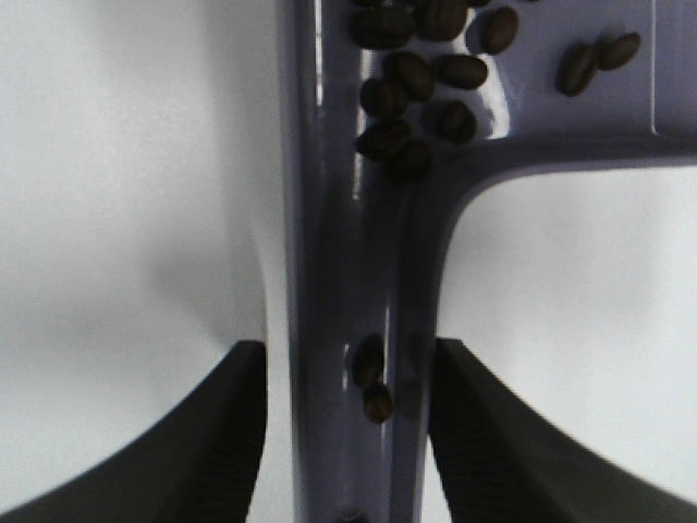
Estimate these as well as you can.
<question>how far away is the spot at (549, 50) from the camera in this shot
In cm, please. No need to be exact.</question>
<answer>12 cm</answer>
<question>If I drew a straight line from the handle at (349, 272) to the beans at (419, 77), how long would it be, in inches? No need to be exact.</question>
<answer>2 in</answer>
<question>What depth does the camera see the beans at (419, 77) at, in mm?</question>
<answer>114 mm</answer>
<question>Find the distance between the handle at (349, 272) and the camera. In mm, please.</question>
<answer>127 mm</answer>
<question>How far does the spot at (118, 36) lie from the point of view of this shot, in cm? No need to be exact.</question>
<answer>11 cm</answer>
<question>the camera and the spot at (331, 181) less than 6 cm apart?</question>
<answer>nope</answer>
